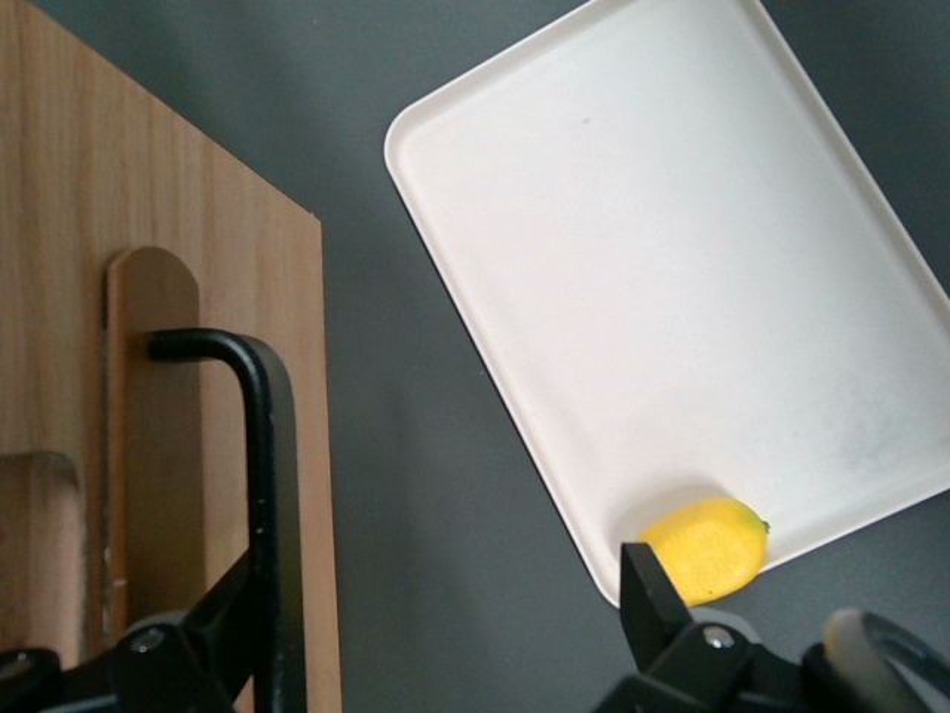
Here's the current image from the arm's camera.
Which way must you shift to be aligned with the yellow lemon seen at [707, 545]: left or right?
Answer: right
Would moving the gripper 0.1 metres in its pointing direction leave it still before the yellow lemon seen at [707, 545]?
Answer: yes
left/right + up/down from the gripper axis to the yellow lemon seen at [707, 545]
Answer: 0.137 metres right, 0.075 metres down
